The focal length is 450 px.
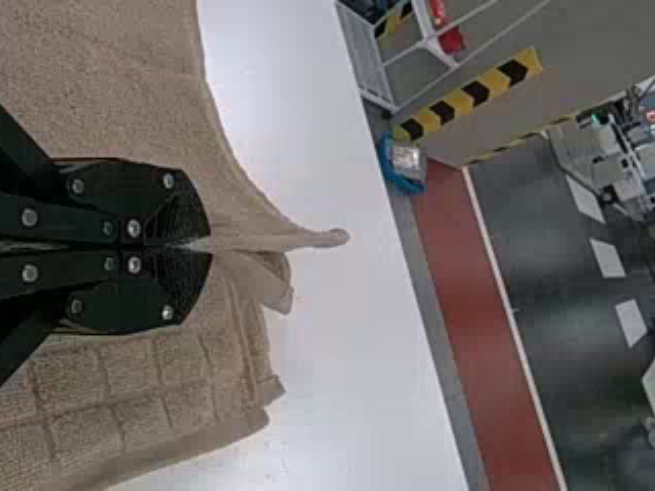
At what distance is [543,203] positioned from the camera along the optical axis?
4449mm

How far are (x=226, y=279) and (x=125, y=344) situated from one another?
0.075 metres

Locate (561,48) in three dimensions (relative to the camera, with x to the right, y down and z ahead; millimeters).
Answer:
(1011, -854, 1830)

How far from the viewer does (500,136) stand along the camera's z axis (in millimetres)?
2541

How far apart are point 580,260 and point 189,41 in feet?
17.833

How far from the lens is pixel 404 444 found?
0.389m

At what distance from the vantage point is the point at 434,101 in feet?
7.230

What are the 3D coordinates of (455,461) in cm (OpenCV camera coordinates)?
(12.9, 21.7, 43.6)

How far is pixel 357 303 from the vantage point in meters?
0.406

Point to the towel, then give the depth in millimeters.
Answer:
[115, 62], 291 millimeters

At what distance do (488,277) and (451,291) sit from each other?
1.774 feet

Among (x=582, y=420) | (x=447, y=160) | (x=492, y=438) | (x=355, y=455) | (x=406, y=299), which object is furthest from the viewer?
(x=582, y=420)

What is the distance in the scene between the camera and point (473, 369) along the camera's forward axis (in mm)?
2278

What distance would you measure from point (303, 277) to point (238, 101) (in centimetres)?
16.0

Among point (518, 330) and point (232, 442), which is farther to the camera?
point (518, 330)

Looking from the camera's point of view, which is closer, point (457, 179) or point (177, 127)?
point (177, 127)

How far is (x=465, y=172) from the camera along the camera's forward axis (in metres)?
3.064

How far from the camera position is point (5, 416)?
0.196 m
